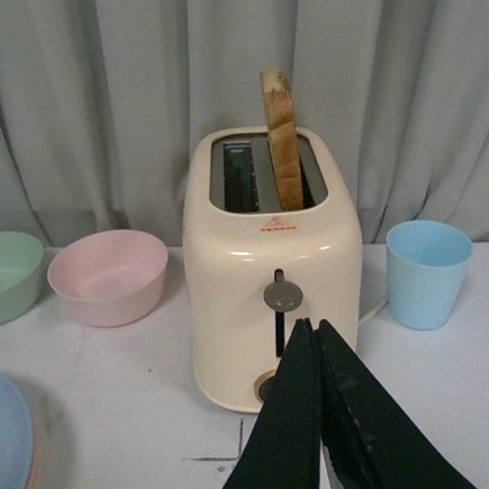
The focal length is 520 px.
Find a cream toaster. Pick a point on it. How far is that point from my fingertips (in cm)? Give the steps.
Where the fingertips would meet: pixel (289, 329), depth ≈ 10.0 cm
Cream toaster: pixel (273, 267), depth ≈ 33.4 cm
Forward = object depth - fingertip depth = 33.4 - 10.0 = 23.4 cm
Right of the fingertips ≈ 0.8 cm
Down from the fingertips ≈ 1.2 cm
Straight-line distance = √(forward² + right² + down²) = √(23.4² + 0.8² + 1.2²) = 23.4 cm
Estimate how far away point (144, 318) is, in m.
0.513
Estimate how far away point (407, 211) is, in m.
0.559
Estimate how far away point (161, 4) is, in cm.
44.2
